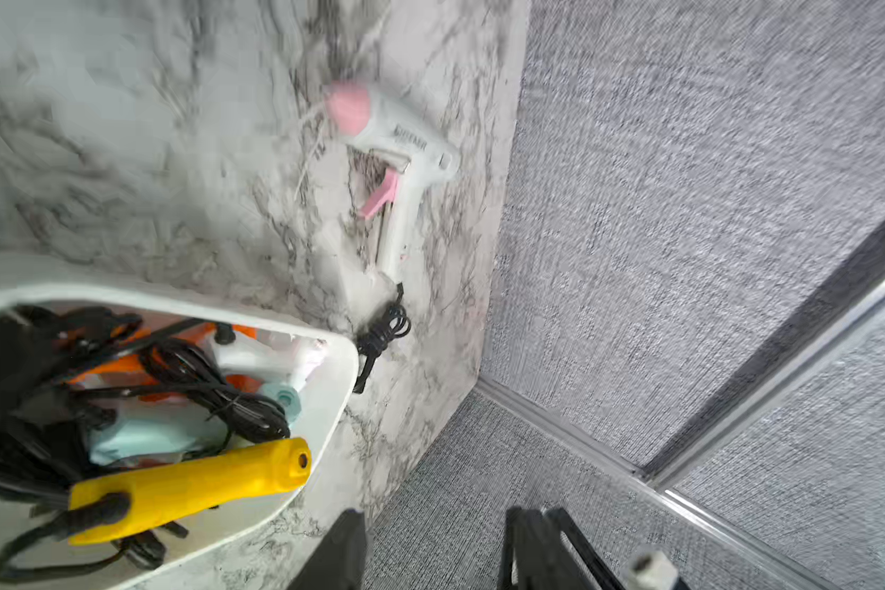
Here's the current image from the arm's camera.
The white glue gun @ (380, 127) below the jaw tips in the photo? no
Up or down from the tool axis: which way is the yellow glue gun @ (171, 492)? down
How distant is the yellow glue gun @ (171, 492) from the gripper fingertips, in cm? 13.1
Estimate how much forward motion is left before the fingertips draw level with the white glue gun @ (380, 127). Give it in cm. 21.7
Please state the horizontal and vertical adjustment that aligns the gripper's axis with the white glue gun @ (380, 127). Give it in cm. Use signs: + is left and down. (+3.8, -9.1)
